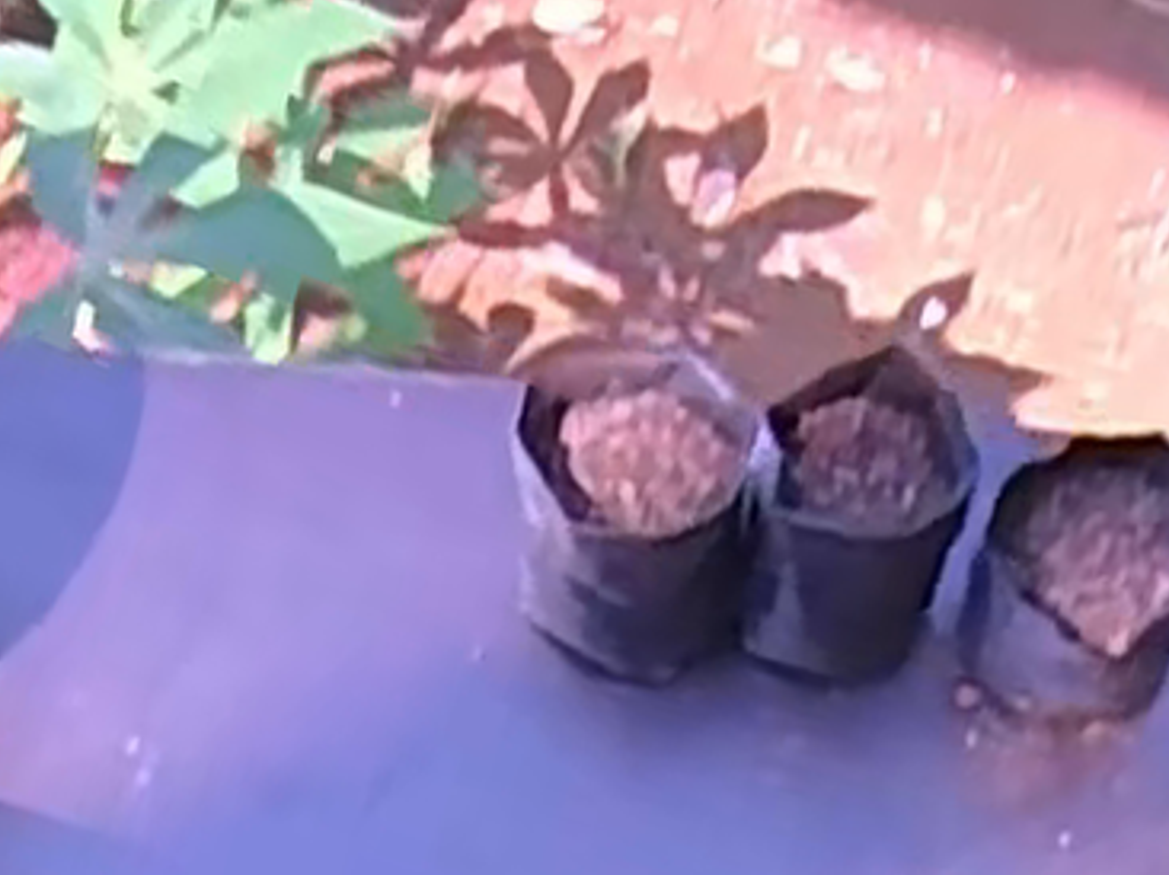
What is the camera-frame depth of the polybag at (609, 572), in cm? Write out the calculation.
Edges: (636, 347), (636, 683)
True span across the line of sight ≈ 9.4 cm
Span in the image = 683 - 347 = 336 px
Focal length ≈ 2310 px
Distance from the camera = focal length × true span / span in the image = 2310 × 9.4 / 336 = 64.6 cm
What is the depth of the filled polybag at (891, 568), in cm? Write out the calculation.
Edges: (887, 345), (845, 686)
True span across the line of sight ≈ 9.7 cm
Span in the image = √((887 - 845)² + (686 - 345)²) = 344 px
Distance from the camera = focal length × true span / span in the image = 2310 × 9.7 / 344 = 65.1 cm
